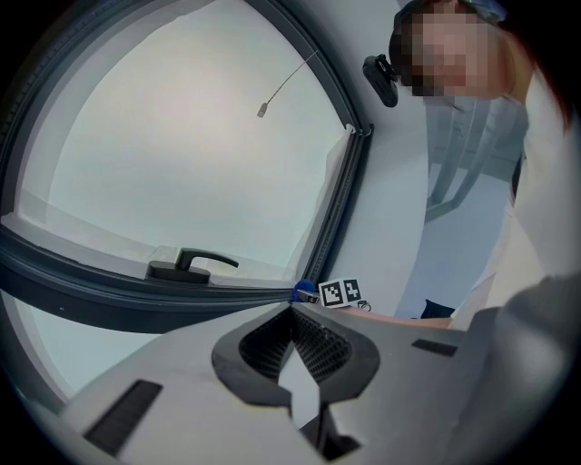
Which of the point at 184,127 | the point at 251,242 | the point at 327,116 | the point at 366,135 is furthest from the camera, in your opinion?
the point at 366,135

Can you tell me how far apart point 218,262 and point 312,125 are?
50.0cm

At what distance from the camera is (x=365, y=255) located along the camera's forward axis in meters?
0.43

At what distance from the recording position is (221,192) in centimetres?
26.2

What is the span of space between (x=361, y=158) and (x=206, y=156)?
1.916 ft

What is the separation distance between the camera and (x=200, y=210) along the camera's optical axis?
0.24m

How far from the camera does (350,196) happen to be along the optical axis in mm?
504

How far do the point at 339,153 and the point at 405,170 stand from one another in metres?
0.27

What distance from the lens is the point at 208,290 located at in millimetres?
232

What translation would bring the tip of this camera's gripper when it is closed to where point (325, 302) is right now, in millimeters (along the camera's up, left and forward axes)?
(-115, -79, 198)

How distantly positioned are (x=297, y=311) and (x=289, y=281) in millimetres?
407

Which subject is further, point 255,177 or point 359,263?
point 359,263

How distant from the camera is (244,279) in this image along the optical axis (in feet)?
1.15

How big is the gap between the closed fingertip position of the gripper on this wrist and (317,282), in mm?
405

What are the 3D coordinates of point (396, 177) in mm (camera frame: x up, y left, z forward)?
(215, -406, 425)

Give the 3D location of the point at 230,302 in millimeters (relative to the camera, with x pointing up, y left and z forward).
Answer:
(-145, 124, 256)

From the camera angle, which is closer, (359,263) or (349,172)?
(359,263)

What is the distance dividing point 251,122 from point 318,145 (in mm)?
259

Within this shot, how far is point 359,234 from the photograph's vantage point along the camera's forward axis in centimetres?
46.3

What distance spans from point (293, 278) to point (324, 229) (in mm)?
215

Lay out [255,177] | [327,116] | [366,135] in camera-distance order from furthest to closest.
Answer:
[366,135], [327,116], [255,177]

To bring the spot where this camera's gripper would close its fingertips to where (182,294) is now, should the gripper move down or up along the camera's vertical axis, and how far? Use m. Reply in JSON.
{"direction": "down", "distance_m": 0.054}

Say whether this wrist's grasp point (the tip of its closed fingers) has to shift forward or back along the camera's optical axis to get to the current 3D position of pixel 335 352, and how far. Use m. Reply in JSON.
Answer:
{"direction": "back", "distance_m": 0.051}

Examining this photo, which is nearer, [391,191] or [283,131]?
[283,131]

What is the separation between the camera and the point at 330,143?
468 millimetres

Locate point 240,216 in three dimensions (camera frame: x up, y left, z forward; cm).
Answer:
(4.0, 11.4, 30.5)

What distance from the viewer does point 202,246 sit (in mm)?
260
